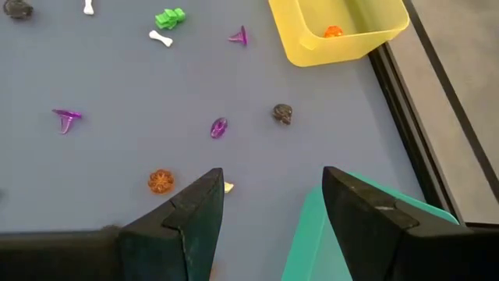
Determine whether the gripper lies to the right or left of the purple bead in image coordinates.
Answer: Right.
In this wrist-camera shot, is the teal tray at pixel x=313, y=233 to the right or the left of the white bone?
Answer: Right.
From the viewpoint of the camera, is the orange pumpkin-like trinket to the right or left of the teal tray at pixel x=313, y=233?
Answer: Left.
